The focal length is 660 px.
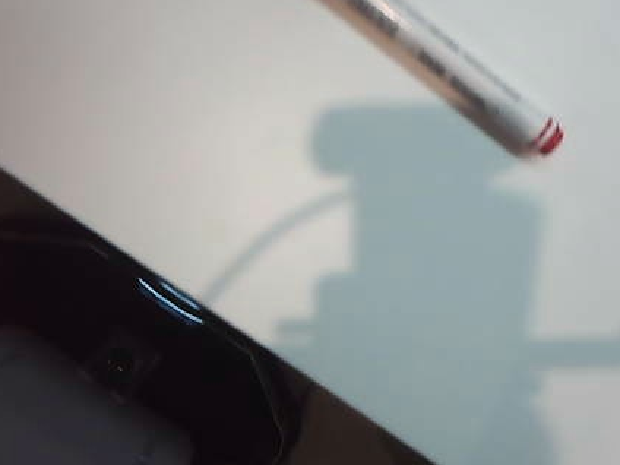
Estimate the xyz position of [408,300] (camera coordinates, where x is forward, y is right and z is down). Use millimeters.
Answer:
(293, 44, 30)

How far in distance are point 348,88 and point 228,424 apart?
78.9 cm

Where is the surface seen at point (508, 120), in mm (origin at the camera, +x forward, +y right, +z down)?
(273, 82, -46)

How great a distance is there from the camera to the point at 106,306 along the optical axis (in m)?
0.972

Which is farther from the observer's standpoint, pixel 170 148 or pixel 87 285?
pixel 87 285

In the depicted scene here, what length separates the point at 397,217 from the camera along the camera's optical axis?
0.290 metres

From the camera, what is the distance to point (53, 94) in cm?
29.0

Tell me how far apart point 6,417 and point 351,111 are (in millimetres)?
585

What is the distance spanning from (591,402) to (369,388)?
104 mm

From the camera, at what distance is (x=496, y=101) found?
0.271 m

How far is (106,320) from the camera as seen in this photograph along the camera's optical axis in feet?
3.191

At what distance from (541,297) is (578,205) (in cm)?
4.4

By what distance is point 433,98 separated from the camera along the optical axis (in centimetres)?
28.5

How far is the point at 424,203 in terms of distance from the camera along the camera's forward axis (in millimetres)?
289

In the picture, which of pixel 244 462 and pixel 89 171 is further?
pixel 244 462

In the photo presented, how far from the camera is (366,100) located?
0.938ft

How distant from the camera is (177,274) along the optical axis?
0.967 ft

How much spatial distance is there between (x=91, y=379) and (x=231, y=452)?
0.225 meters

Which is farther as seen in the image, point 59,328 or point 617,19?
point 59,328

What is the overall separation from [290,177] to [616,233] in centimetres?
14.7

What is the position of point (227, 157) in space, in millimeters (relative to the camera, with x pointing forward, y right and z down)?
(290, -35, -32)
